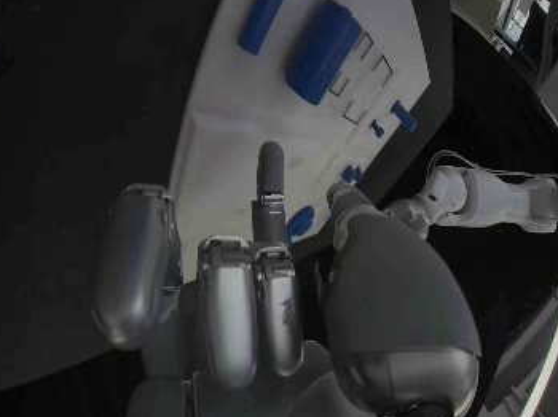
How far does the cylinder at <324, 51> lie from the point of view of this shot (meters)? 0.132 m
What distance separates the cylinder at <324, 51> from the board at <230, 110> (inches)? 3.1 in
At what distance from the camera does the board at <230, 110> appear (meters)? 0.152 m
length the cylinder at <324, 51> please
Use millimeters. 60 mm
